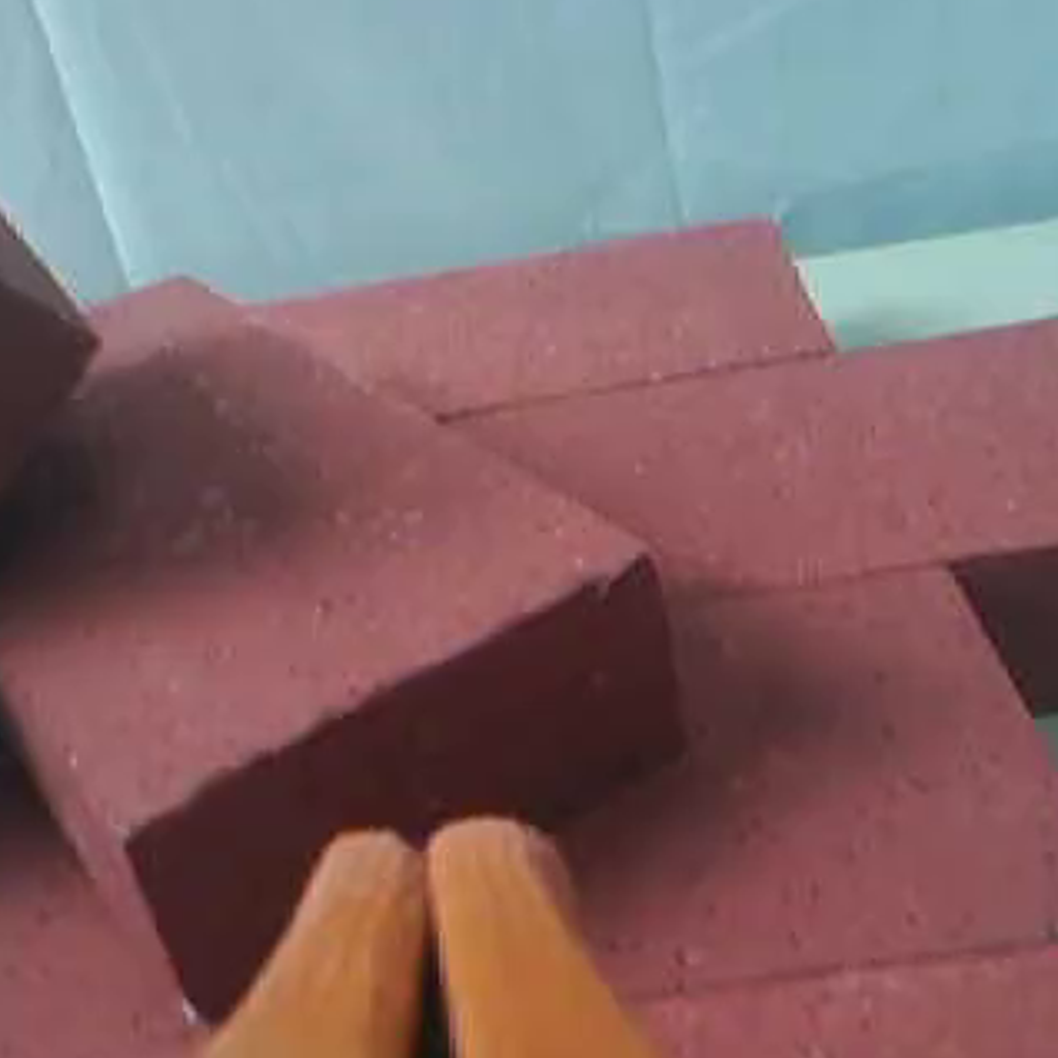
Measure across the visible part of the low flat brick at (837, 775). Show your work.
Physical size ≈ 9.0 cm
Opposite edges: (596, 809), (1048, 746)
Size in pixels = sqrt((1048 - 596)^2 + (809 - 746)^2) = 456 px
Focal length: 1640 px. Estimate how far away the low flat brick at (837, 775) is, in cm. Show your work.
Depth = focal length * physical size / size in pixels = 1640 * 9.0 / 456 = 32.4 cm
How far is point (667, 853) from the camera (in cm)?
32.0
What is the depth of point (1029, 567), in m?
0.39
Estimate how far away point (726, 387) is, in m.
0.48
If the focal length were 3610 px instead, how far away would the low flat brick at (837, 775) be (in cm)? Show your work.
Depth = focal length * physical size / size in pixels = 3610 * 9.0 / 456 = 71.2 cm
